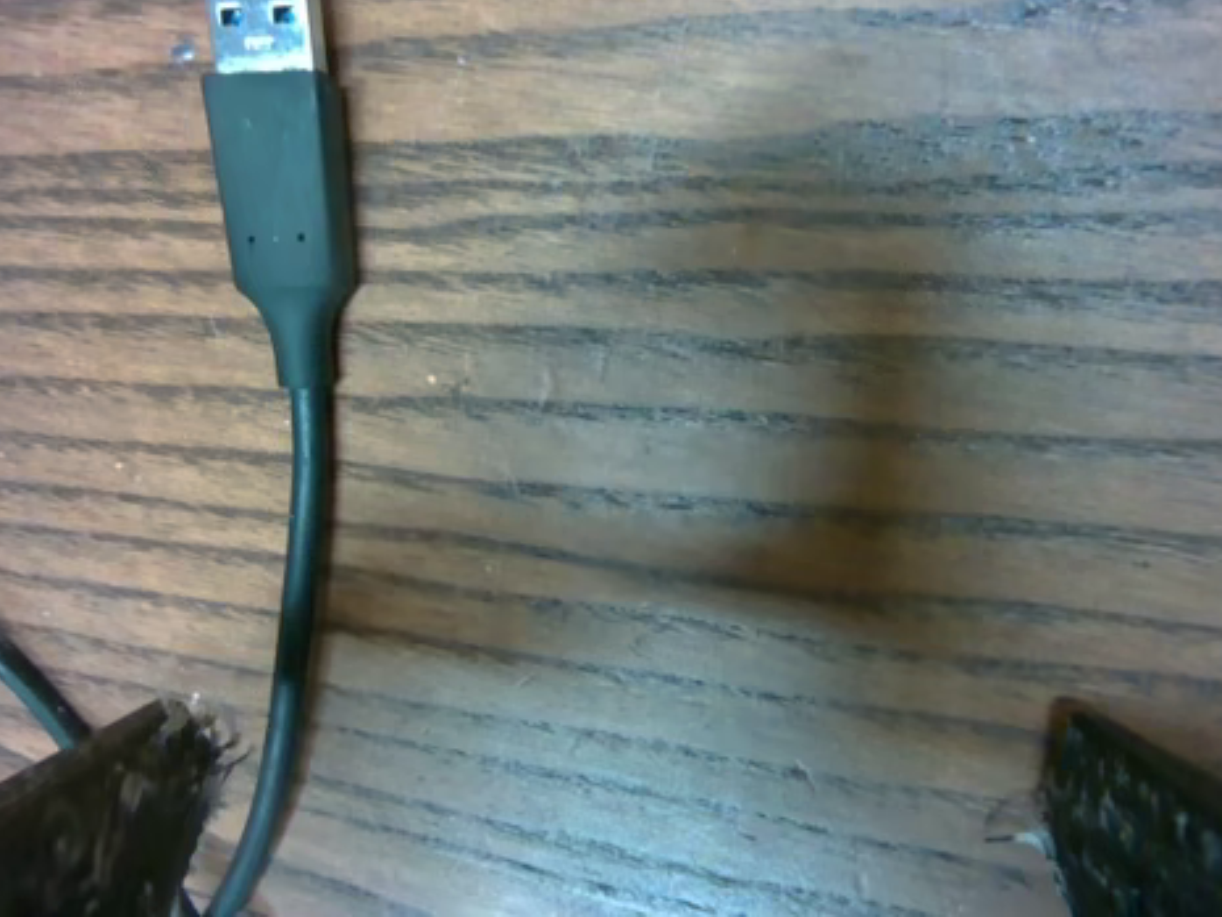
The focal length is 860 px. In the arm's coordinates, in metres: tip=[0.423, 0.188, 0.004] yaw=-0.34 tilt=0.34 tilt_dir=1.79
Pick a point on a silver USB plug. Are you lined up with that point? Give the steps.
Silver USB plug: at (274, 51)
Spot straight below the gripper: (655, 706)
Error right in the picture ≈ -0.043 m
Error up in the picture ≈ 0.078 m
Picture right, in the arm's axes = (cos(yaw), sin(yaw)) = (cos(-0.34), sin(-0.34)) = (0.943, -0.333)
Picture up, in the arm's axes = (-sin(yaw), cos(yaw)) = (0.333, 0.943)
Move = error right · picture right + error up · picture up = -0.043 · (0.943, -0.333) + 0.078 · (0.333, 0.943) = (-0.015, 0.088) m
Target = tip + move = (0.423, 0.188) + (-0.015, 0.088) = (0.408, 0.276) m
Length of the move = √((-0.015)² + 0.088²) = 0.089 m
Lined up (within 0.02 m)? 0.089 ≥ 0.02, so no
